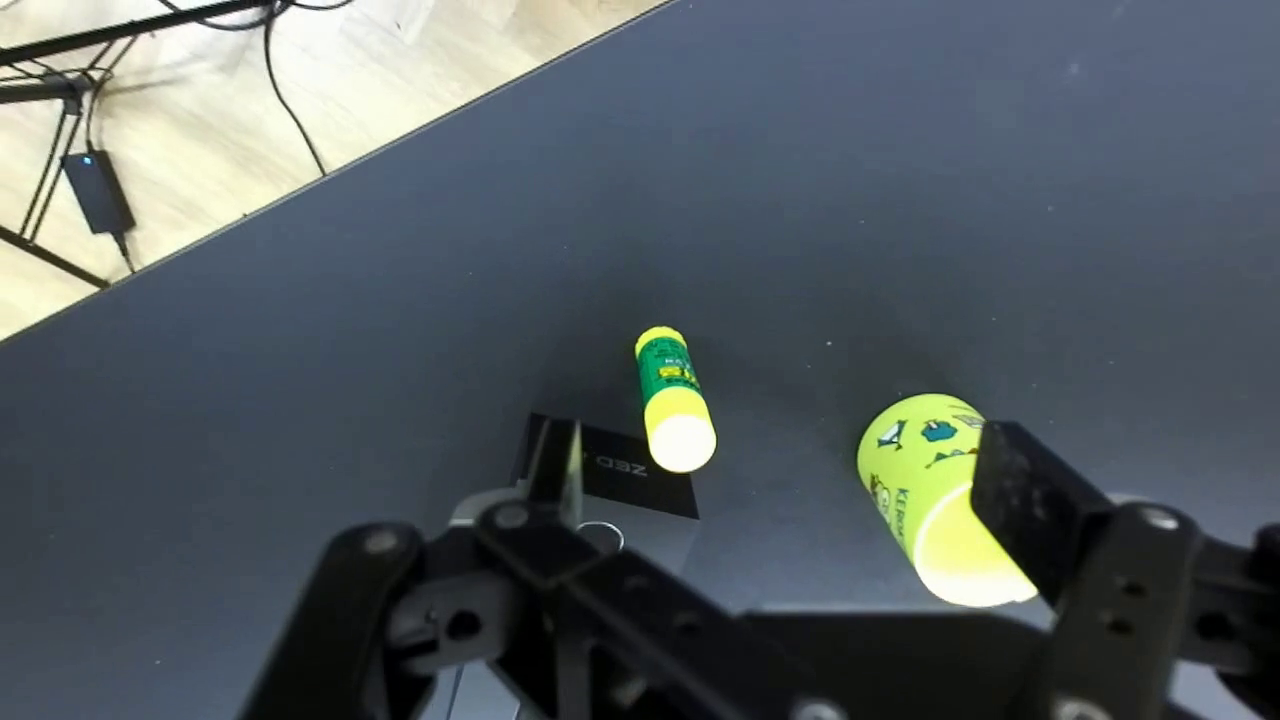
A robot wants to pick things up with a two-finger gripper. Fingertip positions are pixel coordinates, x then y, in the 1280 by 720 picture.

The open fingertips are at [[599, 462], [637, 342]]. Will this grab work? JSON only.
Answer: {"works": false, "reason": "slips"}

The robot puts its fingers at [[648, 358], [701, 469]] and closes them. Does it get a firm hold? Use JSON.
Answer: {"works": true}

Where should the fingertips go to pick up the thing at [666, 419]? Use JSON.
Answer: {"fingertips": [[625, 426], [727, 402]]}

